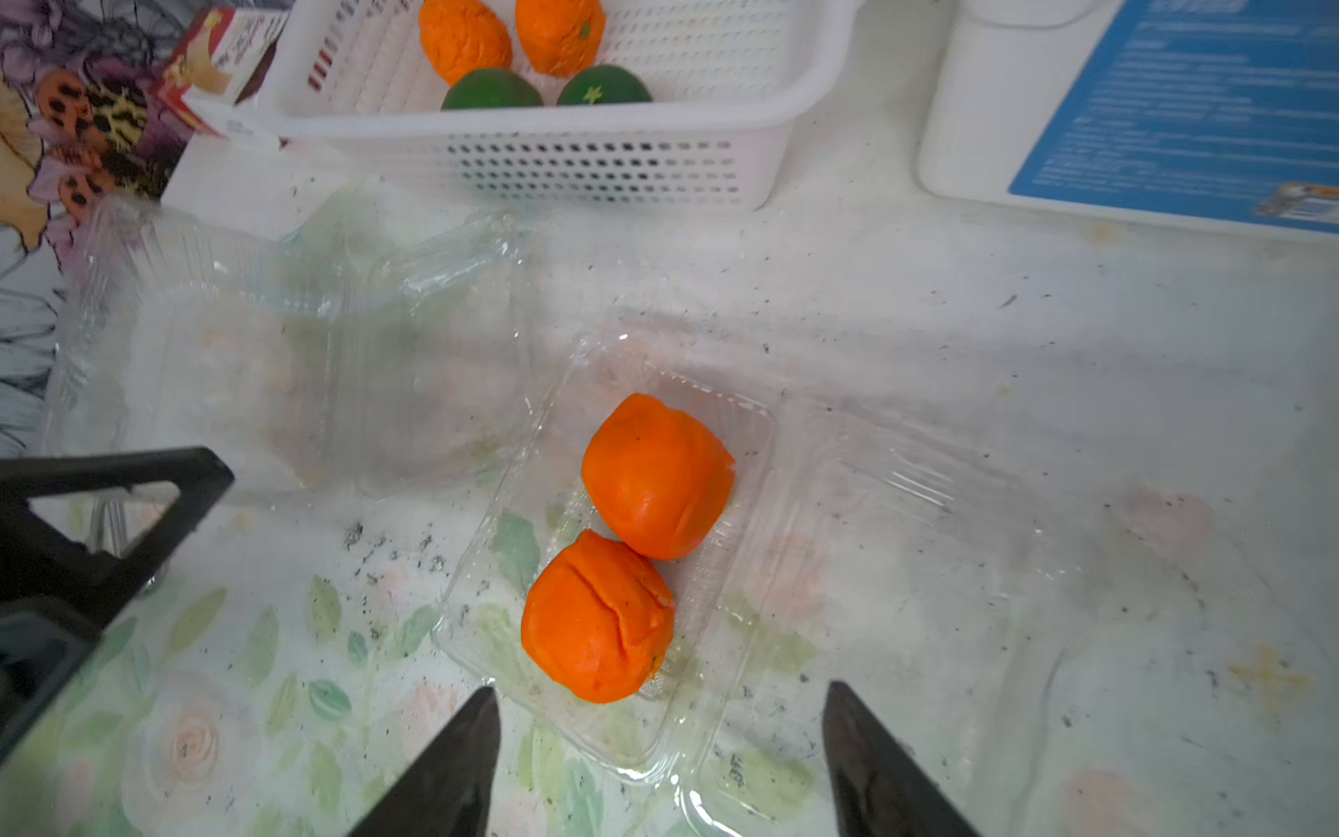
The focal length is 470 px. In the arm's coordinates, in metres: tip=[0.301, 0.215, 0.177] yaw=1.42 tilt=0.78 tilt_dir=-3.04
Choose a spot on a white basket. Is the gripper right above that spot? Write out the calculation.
White basket: pixel (736, 65)
Where the gripper would land: (735, 630)
Offset right in the picture ≈ 0.014 m
Offset up in the picture ≈ 0.364 m
Picture right, in the arm's axes = (cos(yaw), sin(yaw)) = (cos(1.42), sin(1.42)) = (0.150, 0.989)
Picture up, in the arm's axes = (-sin(yaw), cos(yaw)) = (-0.989, 0.150)
Move = offset right × picture right + offset up × picture up = 0.014 × (0.150, 0.989) + 0.364 × (-0.989, 0.150) = (-0.358, 0.068) m
Goal = tip + move = (0.301, 0.215) + (-0.358, 0.068) = (-0.057, 0.283) m
Distance to move = √((-0.358)² + 0.068²) = 0.364 m
Lined up (within 0.02 m)? 0.364 ≥ 0.02, so no
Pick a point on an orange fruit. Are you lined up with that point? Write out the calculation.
Orange fruit: pixel (597, 620)
Where the gripper would land: (735, 630)
Offset right in the picture ≈ -0.057 m
Offset up in the picture ≈ 0.007 m
Picture right, in the arm's axes = (cos(yaw), sin(yaw)) = (cos(1.42), sin(1.42)) = (0.150, 0.989)
Picture up, in the arm's axes = (-sin(yaw), cos(yaw)) = (-0.989, 0.150)
Move = offset right × picture right + offset up × picture up = -0.057 × (0.150, 0.989) + 0.007 × (-0.989, 0.150) = (-0.015, -0.055) m
Goal = tip + move = (0.301, 0.215) + (-0.015, -0.055) = (0.286, 0.160) m
Distance to move = √((-0.015)² + (-0.055)²) = 0.057 m
Lined up (within 0.02 m)? 0.057 ≥ 0.02, so no
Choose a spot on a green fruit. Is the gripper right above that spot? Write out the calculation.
Green fruit: pixel (602, 85)
Where the gripper would land: (735, 630)
Offset right in the picture ≈ -0.066 m
Offset up in the picture ≈ 0.299 m
Picture right, in the arm's axes = (cos(yaw), sin(yaw)) = (cos(1.42), sin(1.42)) = (0.150, 0.989)
Picture up, in the arm's axes = (-sin(yaw), cos(yaw)) = (-0.989, 0.150)
Move = offset right × picture right + offset up × picture up = -0.066 × (0.150, 0.989) + 0.299 × (-0.989, 0.150) = (-0.306, -0.020) m
Goal = tip + move = (0.301, 0.215) + (-0.306, -0.020) = (-0.005, 0.195) m
Distance to move = √((-0.306)² + (-0.020)²) = 0.307 m
Lined up (within 0.02 m)? 0.307 ≥ 0.02, so no
